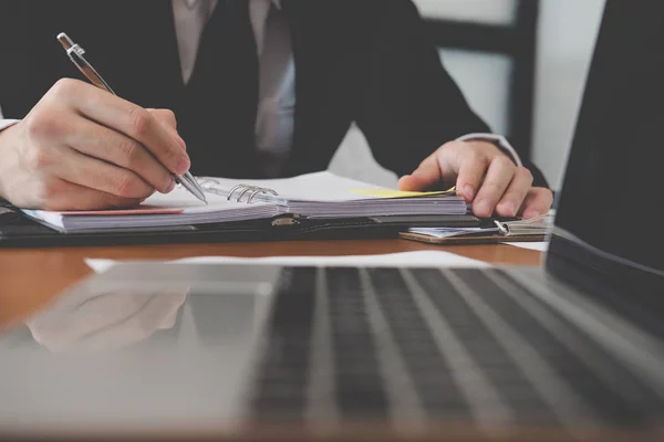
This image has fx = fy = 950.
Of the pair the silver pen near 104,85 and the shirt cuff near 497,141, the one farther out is the shirt cuff.
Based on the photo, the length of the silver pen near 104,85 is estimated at 5.1 inches.
